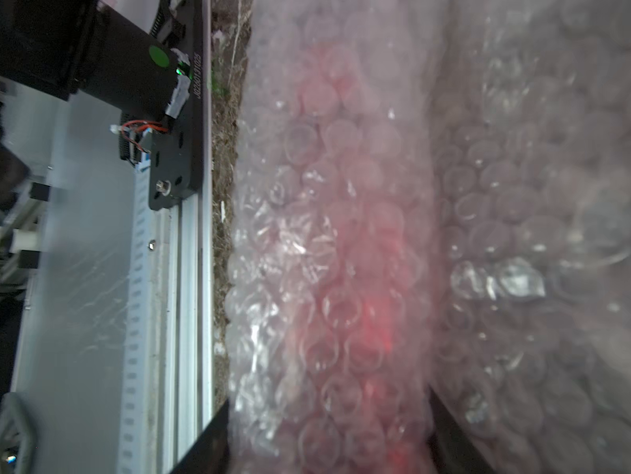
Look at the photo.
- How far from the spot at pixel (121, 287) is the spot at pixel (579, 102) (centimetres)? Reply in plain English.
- Straight-line distance, the spot at pixel (579, 102) to the spot at pixel (121, 287): 35.4 centimeters.
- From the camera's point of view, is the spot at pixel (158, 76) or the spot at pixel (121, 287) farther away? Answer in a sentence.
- Between the spot at pixel (121, 287) and the spot at pixel (158, 76), the object deeper in the scene is the spot at pixel (121, 287).
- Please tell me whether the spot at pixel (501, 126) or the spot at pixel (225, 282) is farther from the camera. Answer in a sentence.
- Given the spot at pixel (501, 126) and the spot at pixel (225, 282), the farther one from the lens is the spot at pixel (225, 282).
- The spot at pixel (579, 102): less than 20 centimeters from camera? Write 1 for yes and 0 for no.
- 1
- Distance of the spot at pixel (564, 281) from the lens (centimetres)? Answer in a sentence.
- Along the camera's viewing axis, the spot at pixel (564, 281) is 8.1 centimeters out.
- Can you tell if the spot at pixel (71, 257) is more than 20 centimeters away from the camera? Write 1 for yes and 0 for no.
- 1
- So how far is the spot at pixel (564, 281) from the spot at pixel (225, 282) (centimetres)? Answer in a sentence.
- Between the spot at pixel (564, 281) and the spot at pixel (225, 282), the distance is 17.7 centimeters.
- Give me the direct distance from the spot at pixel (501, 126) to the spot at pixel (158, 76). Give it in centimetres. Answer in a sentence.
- Going straight from the spot at pixel (501, 126) to the spot at pixel (158, 76) covers 24.8 centimeters.
